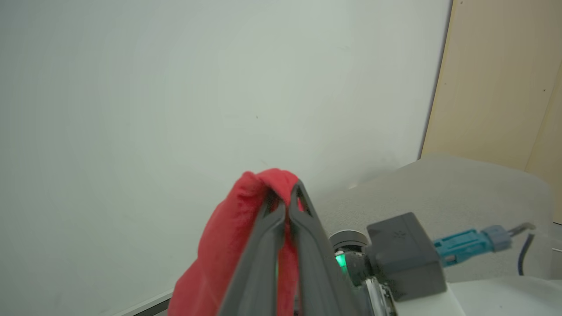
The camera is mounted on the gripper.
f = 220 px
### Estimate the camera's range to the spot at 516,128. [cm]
About 88.5 centimeters

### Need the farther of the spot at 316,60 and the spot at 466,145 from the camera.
The spot at 466,145

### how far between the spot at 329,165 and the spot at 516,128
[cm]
About 82.0 centimeters

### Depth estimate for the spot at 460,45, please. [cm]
About 99.1 centimeters

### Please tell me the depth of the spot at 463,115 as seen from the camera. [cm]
About 116.5 centimeters

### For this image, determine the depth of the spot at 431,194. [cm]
About 69.2 centimeters

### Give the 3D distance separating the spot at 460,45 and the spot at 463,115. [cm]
About 37.9 centimeters

